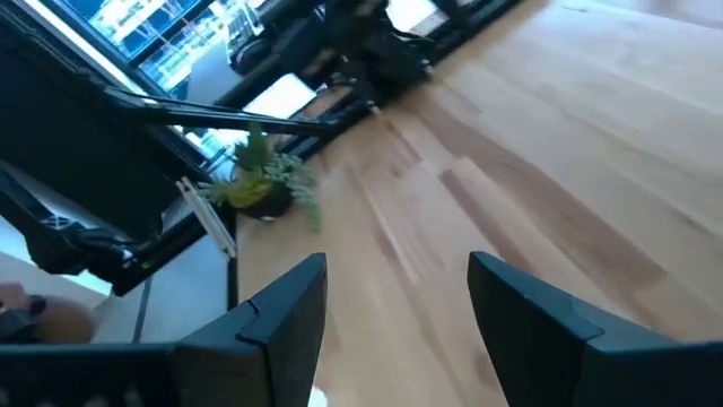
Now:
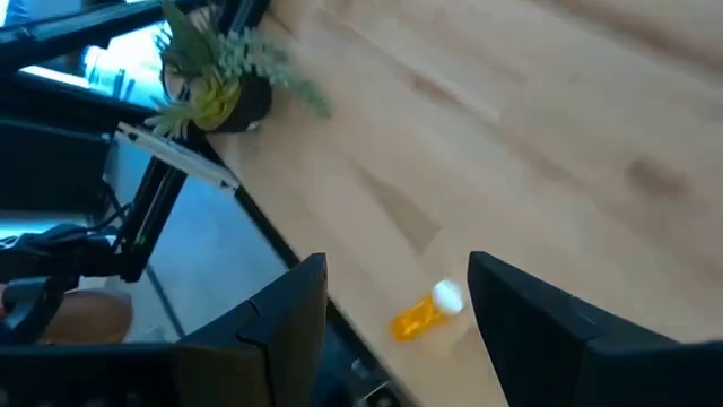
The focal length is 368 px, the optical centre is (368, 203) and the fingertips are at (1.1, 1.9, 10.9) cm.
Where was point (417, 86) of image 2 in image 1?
[380, 241]
